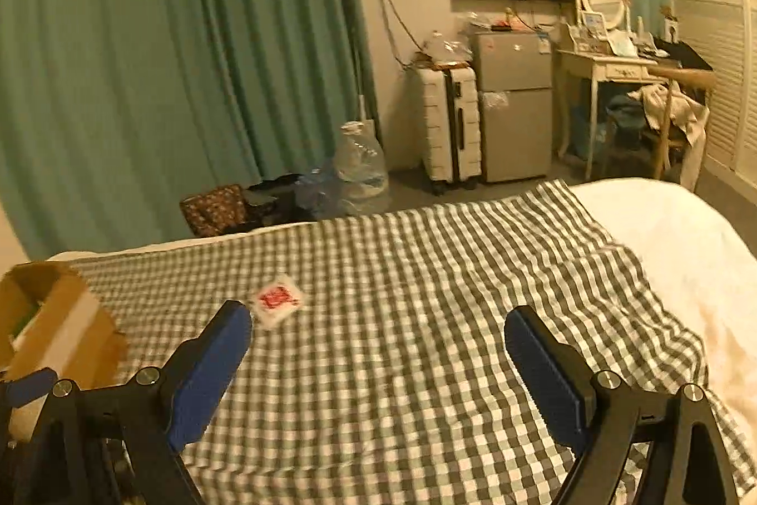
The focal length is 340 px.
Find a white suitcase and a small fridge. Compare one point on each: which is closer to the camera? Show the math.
White suitcase: at (451, 134), depth ~ 161.8 cm
Small fridge: at (513, 64), depth ~ 144.8 cm
Depths: 144.8 < 161.8
Closer: small fridge
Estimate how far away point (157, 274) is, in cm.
46.4
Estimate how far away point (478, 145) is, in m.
1.647
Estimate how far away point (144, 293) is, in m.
0.433
